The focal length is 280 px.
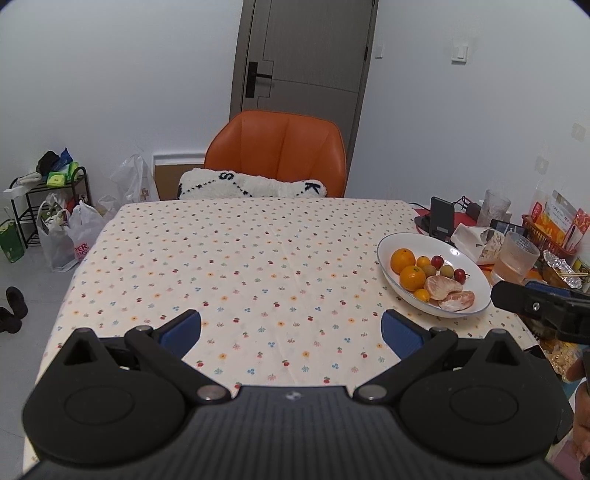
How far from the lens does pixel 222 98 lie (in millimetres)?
1466

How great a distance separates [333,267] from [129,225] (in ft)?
1.23

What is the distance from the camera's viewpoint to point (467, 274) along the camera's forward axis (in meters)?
0.40

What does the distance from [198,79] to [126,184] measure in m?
0.75

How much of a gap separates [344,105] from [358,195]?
0.64 metres

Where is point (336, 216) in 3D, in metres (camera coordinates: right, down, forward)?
(0.093, -0.064, 0.574)

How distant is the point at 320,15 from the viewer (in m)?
1.27

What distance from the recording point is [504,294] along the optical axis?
0.14 m

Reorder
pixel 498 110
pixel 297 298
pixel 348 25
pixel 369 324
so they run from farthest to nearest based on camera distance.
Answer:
pixel 348 25
pixel 498 110
pixel 297 298
pixel 369 324

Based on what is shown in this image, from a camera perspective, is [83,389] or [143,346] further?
[143,346]

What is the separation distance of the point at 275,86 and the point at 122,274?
1.56 m

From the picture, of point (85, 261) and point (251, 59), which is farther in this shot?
point (251, 59)

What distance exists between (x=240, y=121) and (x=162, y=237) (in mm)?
604

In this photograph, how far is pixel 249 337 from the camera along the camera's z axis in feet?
0.95

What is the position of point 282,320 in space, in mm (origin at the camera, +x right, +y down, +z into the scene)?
(-12, 87, 316)

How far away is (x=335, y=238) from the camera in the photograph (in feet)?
1.61

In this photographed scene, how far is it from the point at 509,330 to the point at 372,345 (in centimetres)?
25.6

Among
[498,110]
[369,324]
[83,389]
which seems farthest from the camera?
[498,110]

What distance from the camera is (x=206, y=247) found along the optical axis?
0.42 meters

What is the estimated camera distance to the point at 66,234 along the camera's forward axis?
117.1 centimetres

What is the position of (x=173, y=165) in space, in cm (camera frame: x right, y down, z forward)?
(-73.4, -50.2, 152.8)

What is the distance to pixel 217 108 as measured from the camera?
149.7cm

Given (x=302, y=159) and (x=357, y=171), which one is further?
(x=357, y=171)
